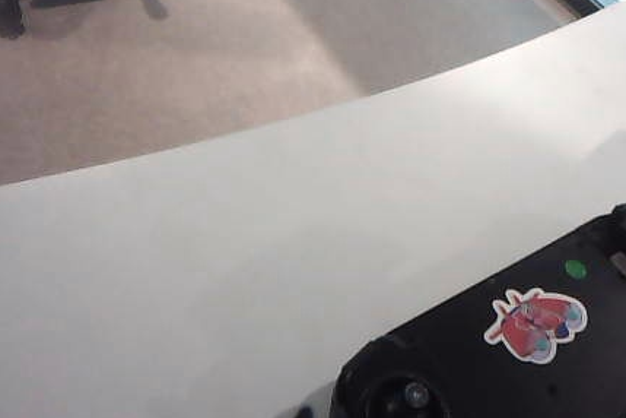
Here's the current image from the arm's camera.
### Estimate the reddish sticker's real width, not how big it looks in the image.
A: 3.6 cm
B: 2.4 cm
A

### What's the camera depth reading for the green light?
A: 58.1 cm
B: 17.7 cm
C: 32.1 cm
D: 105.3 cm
C

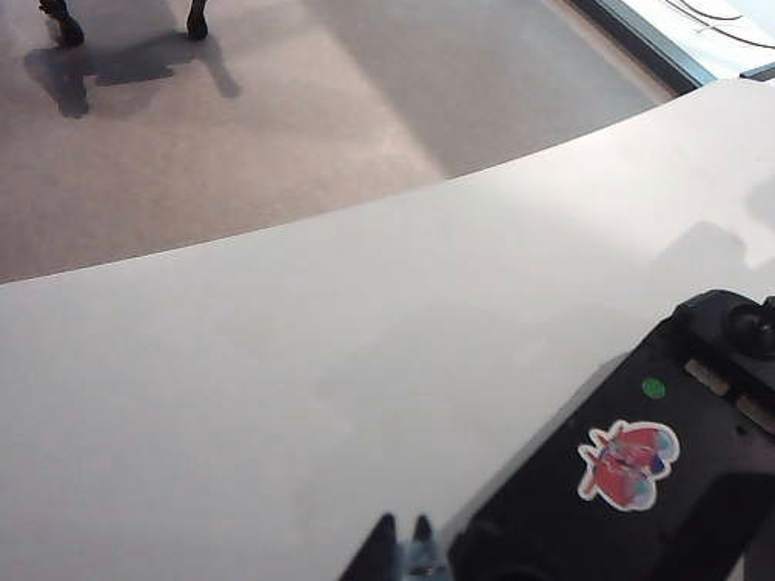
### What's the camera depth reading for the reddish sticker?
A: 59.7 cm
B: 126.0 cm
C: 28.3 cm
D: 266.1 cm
C

